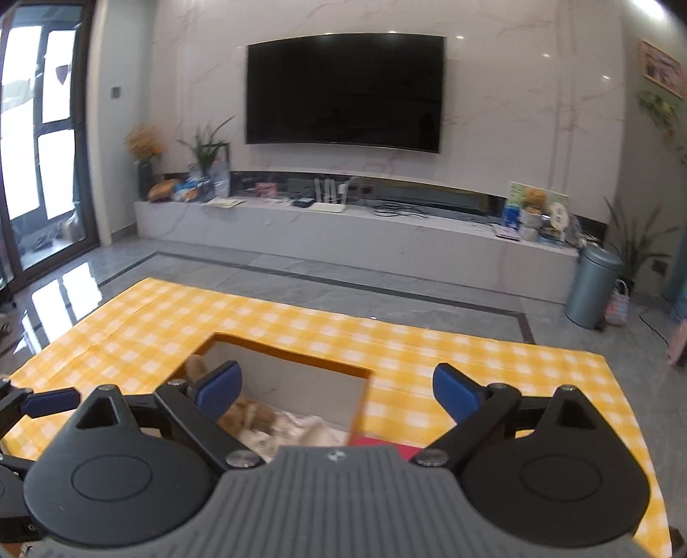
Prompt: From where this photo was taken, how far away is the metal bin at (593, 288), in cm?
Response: 121.2 cm

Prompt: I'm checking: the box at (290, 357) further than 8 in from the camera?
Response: Yes

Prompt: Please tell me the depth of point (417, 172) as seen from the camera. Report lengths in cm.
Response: 167.6 cm

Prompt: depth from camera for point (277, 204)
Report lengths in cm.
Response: 183.2 cm

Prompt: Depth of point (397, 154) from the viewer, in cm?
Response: 166.3 cm

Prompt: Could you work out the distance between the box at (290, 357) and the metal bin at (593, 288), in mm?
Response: 1543 mm

